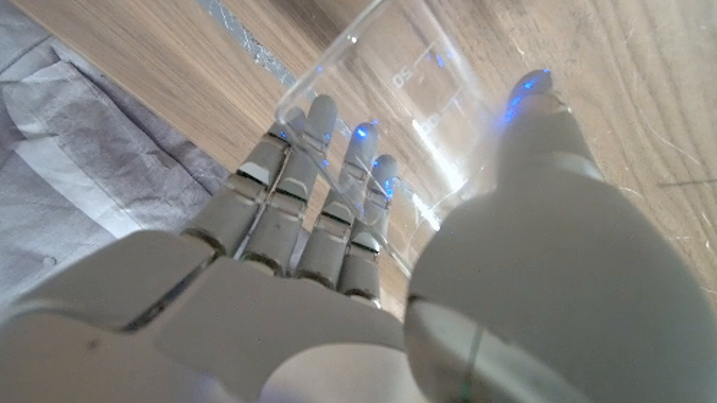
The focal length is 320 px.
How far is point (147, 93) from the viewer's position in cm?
36.2

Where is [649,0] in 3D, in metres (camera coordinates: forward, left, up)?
(0.136, -0.115, 0.074)

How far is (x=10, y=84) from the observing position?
1.021 feet

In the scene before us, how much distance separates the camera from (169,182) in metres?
0.407

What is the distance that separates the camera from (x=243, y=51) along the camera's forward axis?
9.68 inches

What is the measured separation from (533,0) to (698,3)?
0.056m

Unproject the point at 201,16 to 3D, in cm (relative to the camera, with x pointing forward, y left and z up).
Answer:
(23.1, 11.8, 12.7)

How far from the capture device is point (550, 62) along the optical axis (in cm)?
16.9

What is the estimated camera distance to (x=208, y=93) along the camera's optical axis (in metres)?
0.312

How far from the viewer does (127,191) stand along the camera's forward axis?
0.373 meters

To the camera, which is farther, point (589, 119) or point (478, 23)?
point (589, 119)

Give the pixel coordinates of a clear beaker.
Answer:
(410,90)

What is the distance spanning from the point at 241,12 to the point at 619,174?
0.859 ft

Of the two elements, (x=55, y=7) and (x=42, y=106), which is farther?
(x=42, y=106)

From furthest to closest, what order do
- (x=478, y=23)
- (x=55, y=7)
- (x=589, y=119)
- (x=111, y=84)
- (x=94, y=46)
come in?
(x=111, y=84) > (x=94, y=46) > (x=55, y=7) > (x=589, y=119) > (x=478, y=23)

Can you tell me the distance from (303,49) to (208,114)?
0.182 metres

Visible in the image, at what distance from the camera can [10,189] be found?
30.1 cm

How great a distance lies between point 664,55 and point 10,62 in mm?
531
